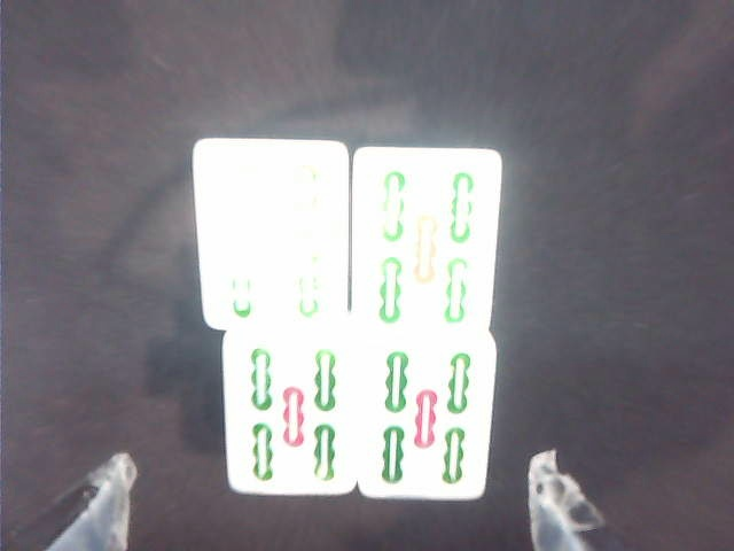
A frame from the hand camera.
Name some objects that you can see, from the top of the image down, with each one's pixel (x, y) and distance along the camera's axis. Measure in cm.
1. white mahjong tile: [272, 216]; 11.8 cm
2. white mahjong tile: [289, 429]; 13.0 cm

